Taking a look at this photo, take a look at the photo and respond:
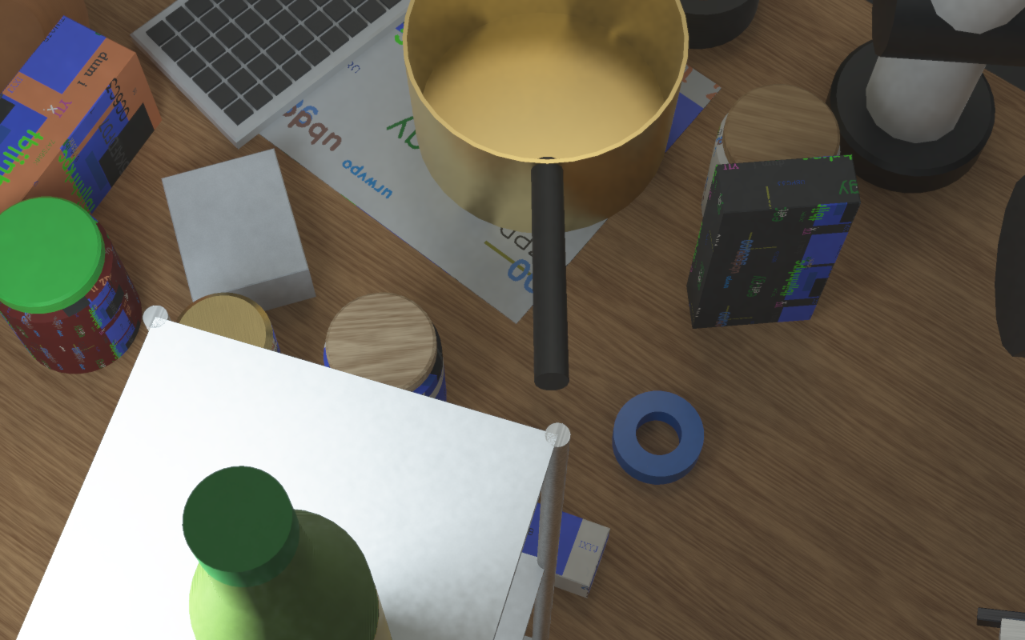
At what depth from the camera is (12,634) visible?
3.592 ft

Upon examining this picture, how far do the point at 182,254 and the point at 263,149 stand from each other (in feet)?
0.424

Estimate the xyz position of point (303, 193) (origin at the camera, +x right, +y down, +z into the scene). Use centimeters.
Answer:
(-15.6, -9.5, 122.4)

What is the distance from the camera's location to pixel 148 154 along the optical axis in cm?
123.7

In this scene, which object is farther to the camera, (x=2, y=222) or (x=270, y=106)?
(x=270, y=106)

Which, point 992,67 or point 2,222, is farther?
point 992,67

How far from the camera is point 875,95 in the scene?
1.190 meters

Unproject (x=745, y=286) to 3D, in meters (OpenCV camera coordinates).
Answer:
(0.160, -0.023, 1.118)

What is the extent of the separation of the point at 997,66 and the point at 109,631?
170.1 cm

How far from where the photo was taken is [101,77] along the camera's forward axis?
115.0 cm

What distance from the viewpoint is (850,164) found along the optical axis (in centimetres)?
102.2

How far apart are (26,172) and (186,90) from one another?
16.7cm

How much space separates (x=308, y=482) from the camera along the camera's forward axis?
0.689m

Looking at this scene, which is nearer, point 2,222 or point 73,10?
point 2,222

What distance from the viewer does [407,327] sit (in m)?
1.063

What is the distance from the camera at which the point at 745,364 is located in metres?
1.171

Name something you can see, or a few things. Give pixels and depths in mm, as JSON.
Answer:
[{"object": "box", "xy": [239, 231], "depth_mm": 1157}]

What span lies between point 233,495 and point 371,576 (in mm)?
98
